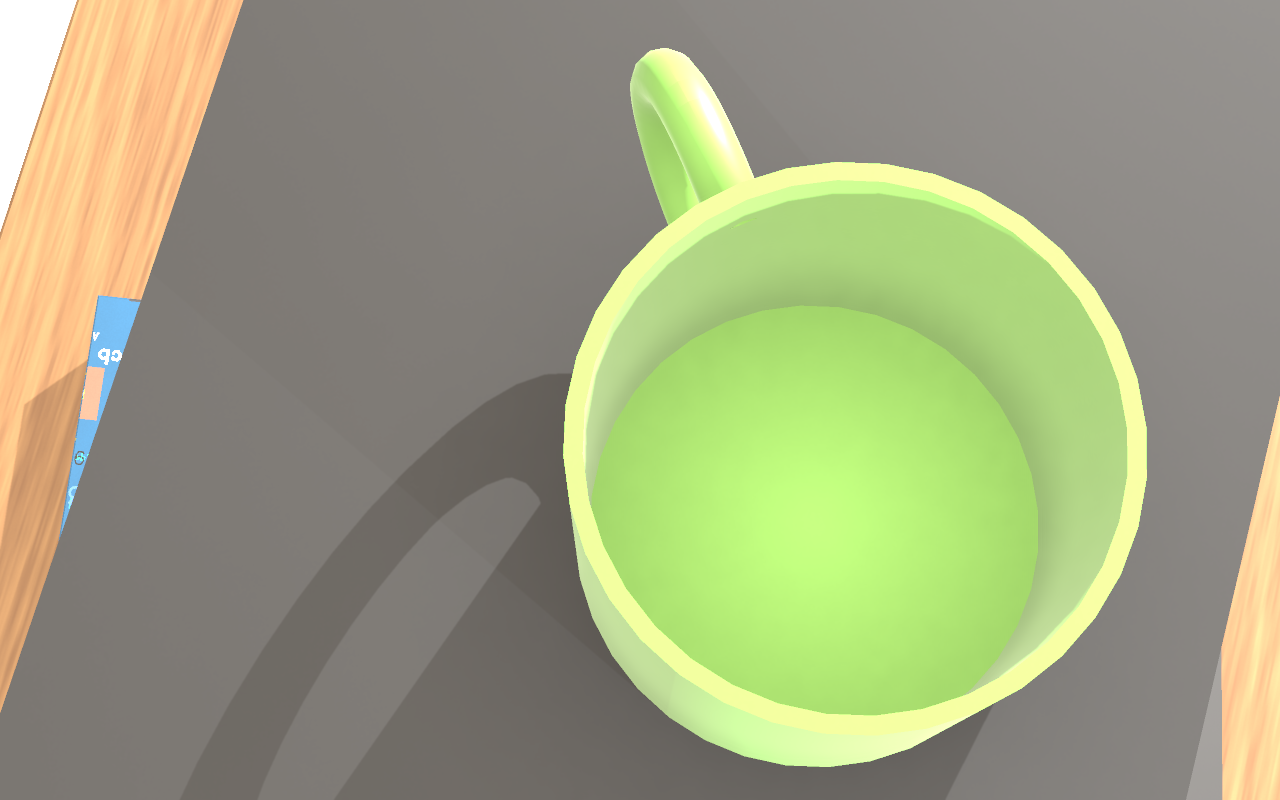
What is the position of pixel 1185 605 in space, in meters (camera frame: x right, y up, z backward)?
(0.103, -0.039, -0.440)

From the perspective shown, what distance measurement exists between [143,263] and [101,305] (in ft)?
0.258

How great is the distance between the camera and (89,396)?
3.469 ft

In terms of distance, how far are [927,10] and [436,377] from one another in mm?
122

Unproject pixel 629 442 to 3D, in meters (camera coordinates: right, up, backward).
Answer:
(-0.002, -0.008, -0.441)

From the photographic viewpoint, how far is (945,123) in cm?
45.9

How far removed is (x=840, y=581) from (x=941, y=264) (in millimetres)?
68

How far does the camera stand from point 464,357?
17.67 inches

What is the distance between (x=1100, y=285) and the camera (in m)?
0.453

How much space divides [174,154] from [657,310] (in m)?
0.796

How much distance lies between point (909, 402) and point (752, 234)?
0.068m

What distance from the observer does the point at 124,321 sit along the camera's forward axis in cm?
106.5

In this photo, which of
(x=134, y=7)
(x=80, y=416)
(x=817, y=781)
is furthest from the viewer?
(x=134, y=7)

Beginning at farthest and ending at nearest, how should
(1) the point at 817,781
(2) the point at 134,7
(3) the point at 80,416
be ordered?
(2) the point at 134,7 > (3) the point at 80,416 > (1) the point at 817,781

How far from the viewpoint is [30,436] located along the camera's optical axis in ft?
3.683

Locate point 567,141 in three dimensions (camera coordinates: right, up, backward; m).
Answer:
(-0.014, 0.051, -0.458)

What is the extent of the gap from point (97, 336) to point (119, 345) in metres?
0.011

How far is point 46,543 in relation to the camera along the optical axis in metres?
1.112

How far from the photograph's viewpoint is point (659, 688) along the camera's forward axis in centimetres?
39.9

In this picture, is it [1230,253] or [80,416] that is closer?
[1230,253]

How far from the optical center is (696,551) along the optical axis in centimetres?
43.7

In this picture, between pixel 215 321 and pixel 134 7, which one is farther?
pixel 134 7

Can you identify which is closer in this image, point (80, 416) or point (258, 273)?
point (258, 273)
